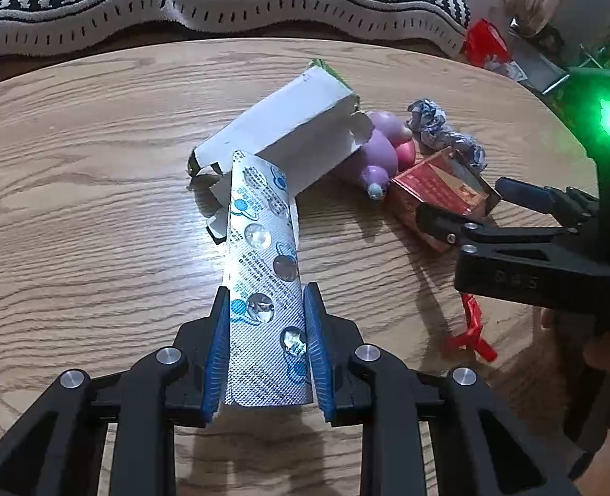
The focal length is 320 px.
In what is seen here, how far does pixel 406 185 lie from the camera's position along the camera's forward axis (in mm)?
203

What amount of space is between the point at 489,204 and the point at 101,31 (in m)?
0.81

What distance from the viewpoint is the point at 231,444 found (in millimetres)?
128

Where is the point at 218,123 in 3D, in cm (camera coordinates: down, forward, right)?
(-9.9, 23.4, -6.8)

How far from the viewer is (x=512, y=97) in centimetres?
44.0

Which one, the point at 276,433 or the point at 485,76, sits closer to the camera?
the point at 276,433

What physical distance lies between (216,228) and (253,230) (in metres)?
0.06

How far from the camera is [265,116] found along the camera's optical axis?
173 millimetres

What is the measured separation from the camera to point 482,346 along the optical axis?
0.17 m

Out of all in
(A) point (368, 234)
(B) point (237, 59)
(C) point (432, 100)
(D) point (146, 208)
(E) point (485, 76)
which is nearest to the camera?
(D) point (146, 208)

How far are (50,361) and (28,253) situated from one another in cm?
7.3

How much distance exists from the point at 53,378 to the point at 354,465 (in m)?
0.16

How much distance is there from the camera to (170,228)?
0.18 m

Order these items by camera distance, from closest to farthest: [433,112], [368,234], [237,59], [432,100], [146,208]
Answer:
[146,208]
[368,234]
[433,112]
[237,59]
[432,100]

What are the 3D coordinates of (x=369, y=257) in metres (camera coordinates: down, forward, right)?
(0.006, 0.199, 0.040)

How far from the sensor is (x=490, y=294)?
127 millimetres

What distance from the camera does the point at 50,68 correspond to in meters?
0.24

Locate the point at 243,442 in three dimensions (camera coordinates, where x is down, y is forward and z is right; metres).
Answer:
(0.093, 0.130, -0.026)

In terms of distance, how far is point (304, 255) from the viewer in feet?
0.62

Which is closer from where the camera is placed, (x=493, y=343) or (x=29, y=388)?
(x=29, y=388)

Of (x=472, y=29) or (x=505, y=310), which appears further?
(x=472, y=29)

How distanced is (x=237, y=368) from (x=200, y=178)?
140mm

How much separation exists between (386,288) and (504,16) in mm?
2683
